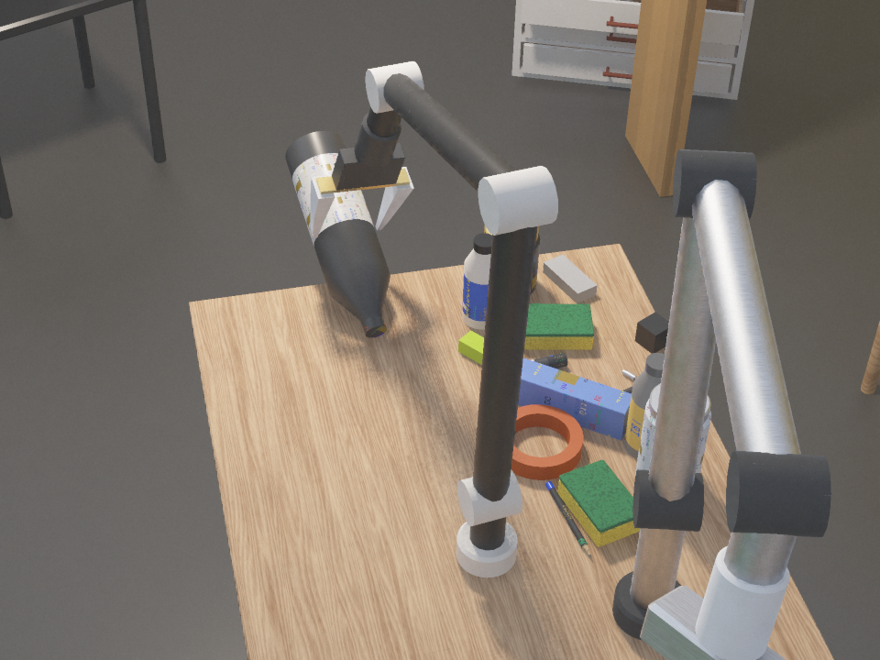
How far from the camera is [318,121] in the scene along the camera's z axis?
11.848 feet

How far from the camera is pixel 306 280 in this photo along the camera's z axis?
3168 millimetres

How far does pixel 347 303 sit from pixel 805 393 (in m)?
1.25

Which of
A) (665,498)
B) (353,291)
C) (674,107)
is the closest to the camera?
(665,498)

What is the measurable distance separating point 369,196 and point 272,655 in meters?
1.87

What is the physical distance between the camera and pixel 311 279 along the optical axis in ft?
10.40

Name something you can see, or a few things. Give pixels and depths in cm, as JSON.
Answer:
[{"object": "sponge", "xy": [599, 502], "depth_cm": 177.1}]

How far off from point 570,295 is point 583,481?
0.38 meters

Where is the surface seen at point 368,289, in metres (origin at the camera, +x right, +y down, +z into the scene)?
(-0.097, -0.055, 2.010)

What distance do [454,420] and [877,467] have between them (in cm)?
119.5

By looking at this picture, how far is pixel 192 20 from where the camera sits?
12.969 feet

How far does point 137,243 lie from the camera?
325.0 cm

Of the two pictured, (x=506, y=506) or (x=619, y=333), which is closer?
(x=506, y=506)

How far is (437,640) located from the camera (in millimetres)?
1660

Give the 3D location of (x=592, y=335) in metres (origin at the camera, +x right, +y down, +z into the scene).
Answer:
(0.204, 0.008, 2.000)

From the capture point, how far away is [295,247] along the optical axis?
3.25 metres

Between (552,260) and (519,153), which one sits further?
(519,153)

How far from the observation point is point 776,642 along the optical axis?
5.465 ft
